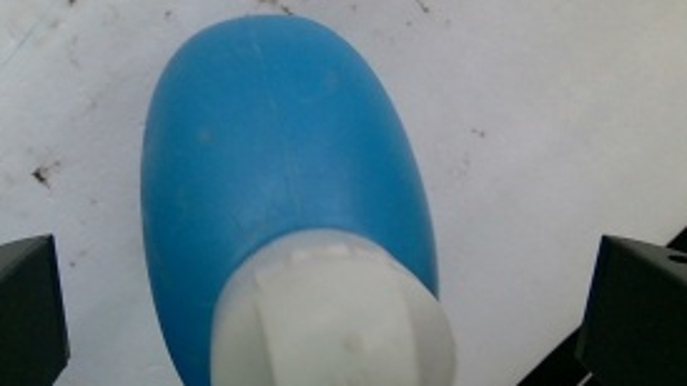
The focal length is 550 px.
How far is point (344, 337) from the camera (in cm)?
6.3
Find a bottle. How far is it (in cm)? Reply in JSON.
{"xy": [289, 244], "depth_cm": 7.5}
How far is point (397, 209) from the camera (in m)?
0.087
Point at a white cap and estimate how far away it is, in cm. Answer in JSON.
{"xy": [334, 344], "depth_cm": 6.3}
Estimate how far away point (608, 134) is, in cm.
26.6
